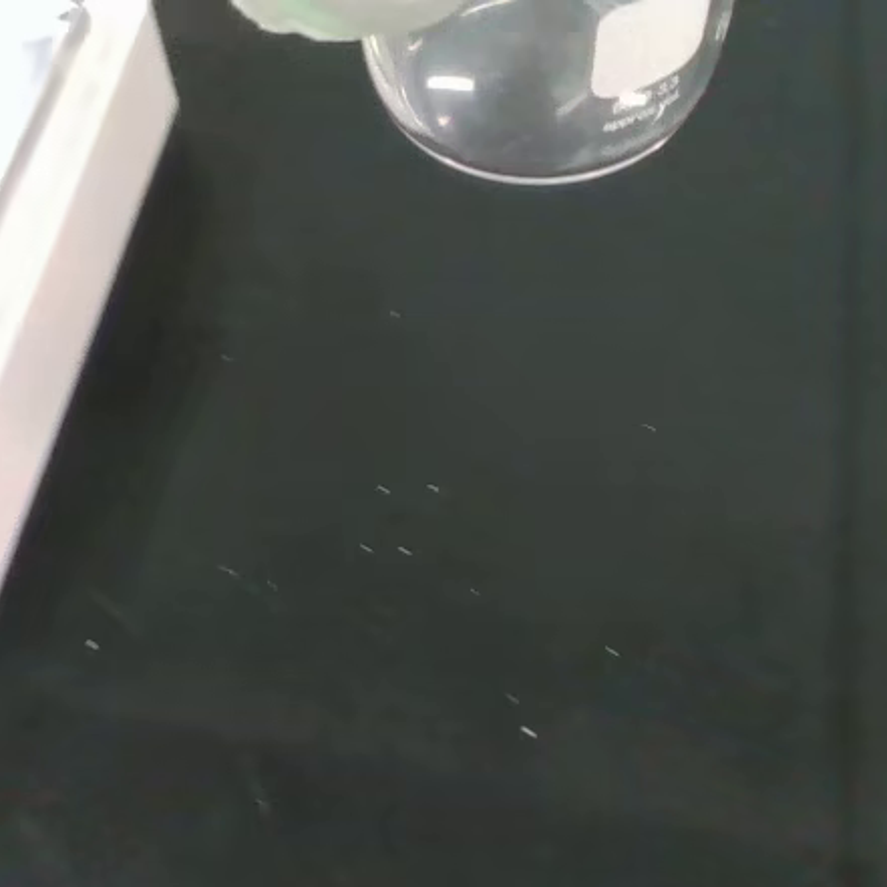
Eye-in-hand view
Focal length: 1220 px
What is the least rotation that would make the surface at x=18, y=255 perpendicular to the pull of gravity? about 60 degrees
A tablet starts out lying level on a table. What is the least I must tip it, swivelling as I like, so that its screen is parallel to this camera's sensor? about 30 degrees
